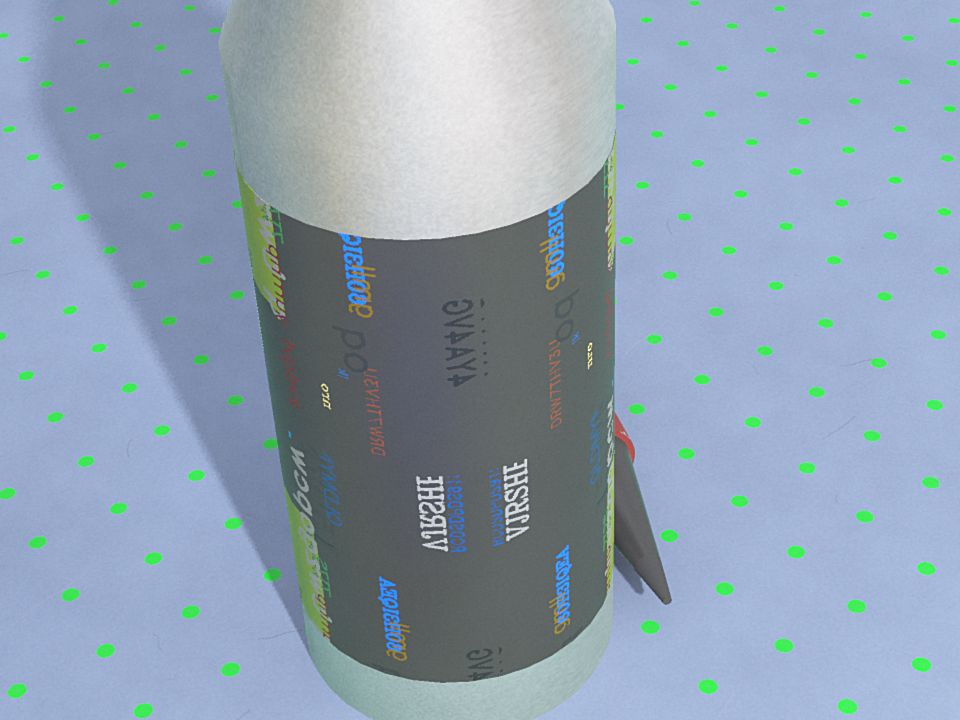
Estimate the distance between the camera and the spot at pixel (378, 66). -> Roughly 25.2 cm.
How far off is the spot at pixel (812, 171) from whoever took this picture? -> Roughly 48.1 cm.
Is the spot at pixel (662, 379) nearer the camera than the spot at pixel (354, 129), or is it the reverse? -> The spot at pixel (354, 129).
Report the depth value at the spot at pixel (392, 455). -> Roughly 29.3 cm.
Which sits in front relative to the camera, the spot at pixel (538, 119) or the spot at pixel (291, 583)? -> The spot at pixel (538, 119).
